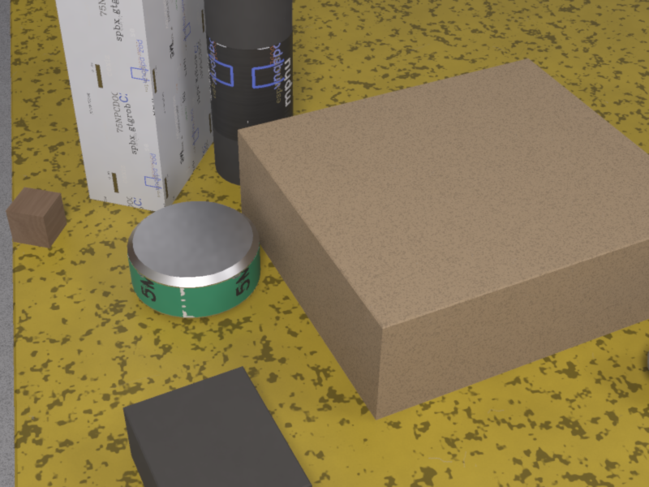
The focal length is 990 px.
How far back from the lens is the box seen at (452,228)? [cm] around 58.1cm
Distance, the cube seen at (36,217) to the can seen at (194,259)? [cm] around 12.3cm
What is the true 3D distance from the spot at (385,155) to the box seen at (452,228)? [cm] around 8.2cm
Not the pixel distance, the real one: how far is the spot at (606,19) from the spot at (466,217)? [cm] around 44.9cm
